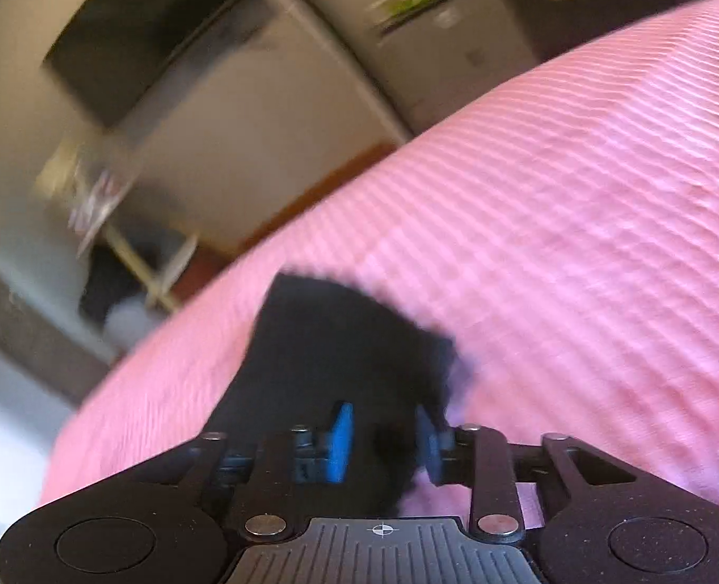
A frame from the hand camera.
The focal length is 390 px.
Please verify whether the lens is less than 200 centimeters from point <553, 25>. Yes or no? Yes
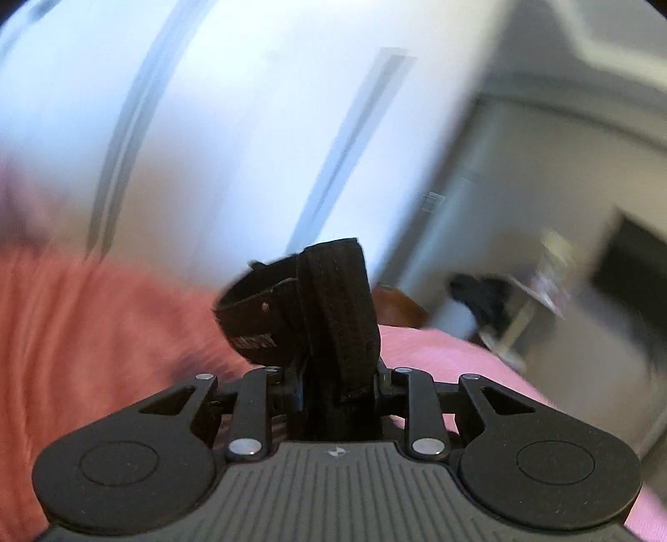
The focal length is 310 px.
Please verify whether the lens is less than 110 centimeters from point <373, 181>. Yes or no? No
